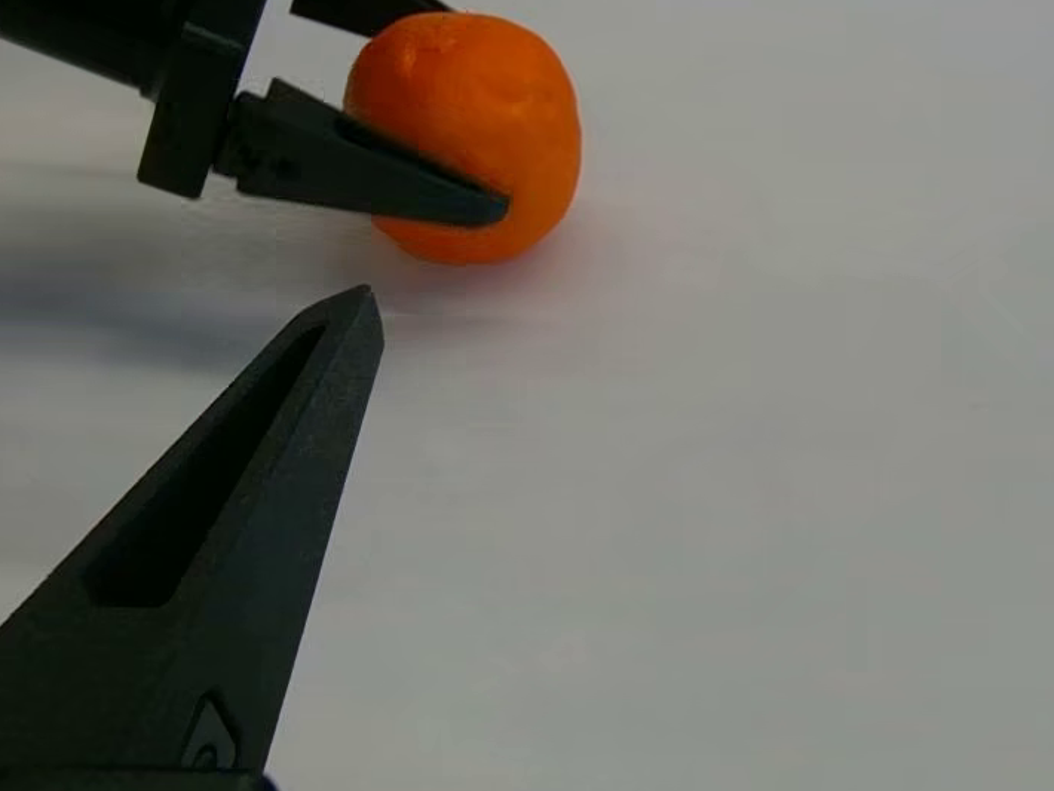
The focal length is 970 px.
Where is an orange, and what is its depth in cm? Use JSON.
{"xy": [514, 98], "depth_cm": 29.6}
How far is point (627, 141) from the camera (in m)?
0.419
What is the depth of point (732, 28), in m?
0.499
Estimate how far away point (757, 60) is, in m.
0.478
